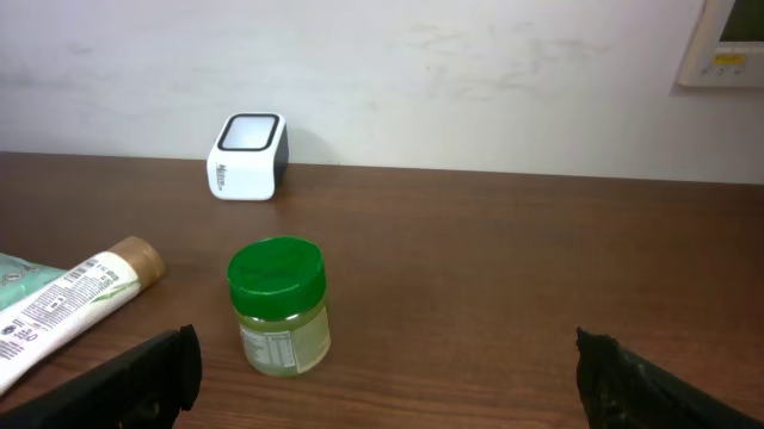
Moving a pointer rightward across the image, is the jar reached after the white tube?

yes

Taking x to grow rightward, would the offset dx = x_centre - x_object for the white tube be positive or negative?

positive

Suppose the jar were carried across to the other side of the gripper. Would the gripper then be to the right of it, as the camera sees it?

no

